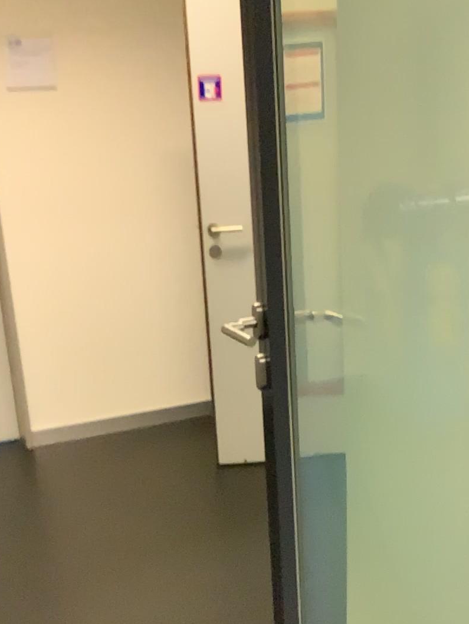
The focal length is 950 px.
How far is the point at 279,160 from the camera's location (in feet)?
5.61

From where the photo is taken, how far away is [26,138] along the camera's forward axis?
4198 millimetres

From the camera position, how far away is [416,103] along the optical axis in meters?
1.44

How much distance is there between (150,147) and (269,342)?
2786 millimetres

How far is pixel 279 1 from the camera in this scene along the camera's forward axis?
5.50ft

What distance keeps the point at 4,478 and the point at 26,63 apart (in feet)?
5.78

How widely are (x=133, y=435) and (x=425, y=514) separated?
3021 millimetres

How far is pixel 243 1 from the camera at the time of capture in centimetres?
176

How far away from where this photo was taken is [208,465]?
4.01 m

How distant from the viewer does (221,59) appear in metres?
3.61

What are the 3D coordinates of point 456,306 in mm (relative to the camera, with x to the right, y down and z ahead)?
(330, -8, 1411)

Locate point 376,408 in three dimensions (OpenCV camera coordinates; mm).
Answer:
(246, 167, 1634)

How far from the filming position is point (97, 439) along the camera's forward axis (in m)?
4.43

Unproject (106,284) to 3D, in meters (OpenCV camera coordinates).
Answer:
(-0.59, -0.12, 4.45)

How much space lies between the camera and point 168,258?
4.54 metres

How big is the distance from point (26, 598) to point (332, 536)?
1.52 m
